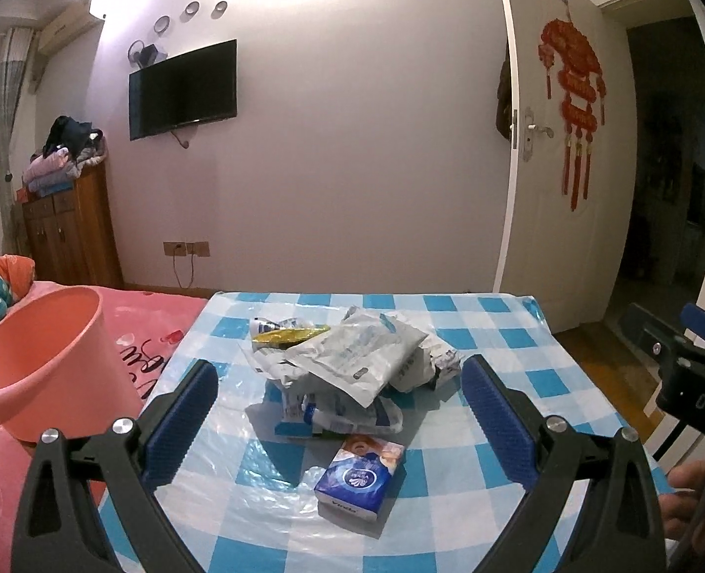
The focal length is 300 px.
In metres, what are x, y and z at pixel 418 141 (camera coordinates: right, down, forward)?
(0.316, -0.679, 1.289)

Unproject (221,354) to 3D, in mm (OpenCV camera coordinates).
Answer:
(-172, 91, 365)

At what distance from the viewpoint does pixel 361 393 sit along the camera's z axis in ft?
0.798

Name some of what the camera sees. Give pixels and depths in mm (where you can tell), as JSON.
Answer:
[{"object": "blue tissue pack", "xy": [361, 477], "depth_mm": 205}, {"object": "pink bucket", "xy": [42, 368]}, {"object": "yellow foil wrapper", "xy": [289, 336], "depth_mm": 306}]

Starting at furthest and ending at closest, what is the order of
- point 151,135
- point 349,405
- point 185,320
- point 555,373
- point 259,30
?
point 151,135
point 259,30
point 185,320
point 555,373
point 349,405

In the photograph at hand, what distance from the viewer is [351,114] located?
1246 millimetres

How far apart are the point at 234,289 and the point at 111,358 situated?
5.036 feet

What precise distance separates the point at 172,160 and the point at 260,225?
0.661 metres

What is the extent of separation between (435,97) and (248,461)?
1493 millimetres

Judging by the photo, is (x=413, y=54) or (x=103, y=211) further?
(x=103, y=211)

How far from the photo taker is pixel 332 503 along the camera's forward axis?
0.191 metres

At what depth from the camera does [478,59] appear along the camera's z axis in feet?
3.508

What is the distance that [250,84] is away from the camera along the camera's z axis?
118.0 cm

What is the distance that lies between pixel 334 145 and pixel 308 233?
46.5 centimetres

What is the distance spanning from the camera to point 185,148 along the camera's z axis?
1339mm

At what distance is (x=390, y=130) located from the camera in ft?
4.180

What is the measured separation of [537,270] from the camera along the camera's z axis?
118.3 cm
